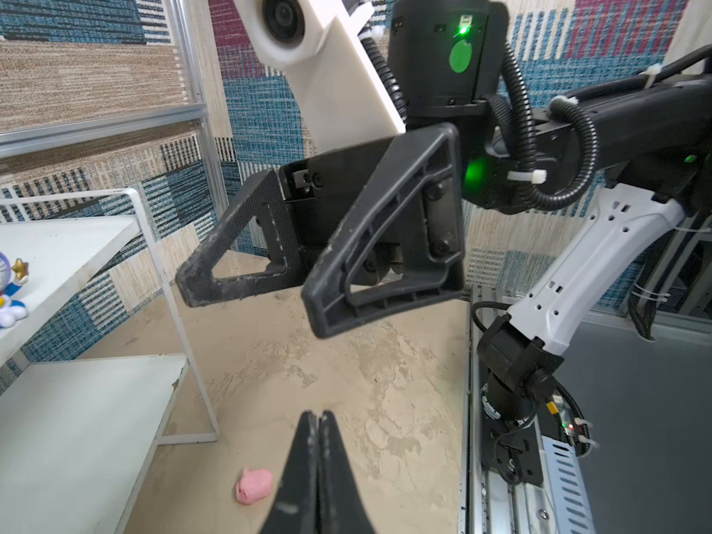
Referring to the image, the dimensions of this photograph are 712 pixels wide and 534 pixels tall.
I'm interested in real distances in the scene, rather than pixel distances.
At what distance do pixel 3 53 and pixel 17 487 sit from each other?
564mm

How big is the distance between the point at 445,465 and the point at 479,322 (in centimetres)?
25.5

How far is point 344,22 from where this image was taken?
11.5 cm

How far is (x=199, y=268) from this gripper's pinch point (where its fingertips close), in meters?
0.077

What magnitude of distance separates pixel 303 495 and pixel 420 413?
1.552 feet

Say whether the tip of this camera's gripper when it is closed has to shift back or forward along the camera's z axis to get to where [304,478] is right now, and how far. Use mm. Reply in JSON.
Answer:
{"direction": "back", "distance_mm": 29}

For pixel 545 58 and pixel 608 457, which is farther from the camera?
pixel 545 58

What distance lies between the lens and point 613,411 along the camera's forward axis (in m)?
0.508

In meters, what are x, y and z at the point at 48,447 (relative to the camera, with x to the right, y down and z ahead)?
(-0.289, 0.160, 0.254)

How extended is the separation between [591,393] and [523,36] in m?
0.552

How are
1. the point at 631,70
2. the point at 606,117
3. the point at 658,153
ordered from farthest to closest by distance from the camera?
the point at 631,70, the point at 658,153, the point at 606,117

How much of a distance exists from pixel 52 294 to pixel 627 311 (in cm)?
89.6

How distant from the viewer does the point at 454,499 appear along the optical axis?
40.0 cm

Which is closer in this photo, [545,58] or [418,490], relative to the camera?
[418,490]

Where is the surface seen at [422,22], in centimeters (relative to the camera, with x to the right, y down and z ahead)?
(3.6, -12.6, 16.6)

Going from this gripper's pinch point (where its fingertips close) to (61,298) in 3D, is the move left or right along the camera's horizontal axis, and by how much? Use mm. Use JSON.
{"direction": "left", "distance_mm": 177}

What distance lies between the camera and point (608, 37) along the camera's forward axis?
494 mm

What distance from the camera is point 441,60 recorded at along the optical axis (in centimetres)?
17.3

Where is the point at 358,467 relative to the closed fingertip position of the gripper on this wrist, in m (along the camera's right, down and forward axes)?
(0.012, 0.206, 0.324)

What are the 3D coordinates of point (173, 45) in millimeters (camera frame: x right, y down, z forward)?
(-431, -491, 646)

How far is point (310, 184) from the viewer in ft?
0.562

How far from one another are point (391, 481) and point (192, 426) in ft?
1.003

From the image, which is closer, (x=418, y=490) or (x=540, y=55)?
(x=418, y=490)

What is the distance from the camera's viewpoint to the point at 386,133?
13.8 cm

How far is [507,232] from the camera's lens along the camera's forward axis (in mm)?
679

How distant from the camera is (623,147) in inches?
10.69

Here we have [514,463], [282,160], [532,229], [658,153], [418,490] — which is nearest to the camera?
[658,153]
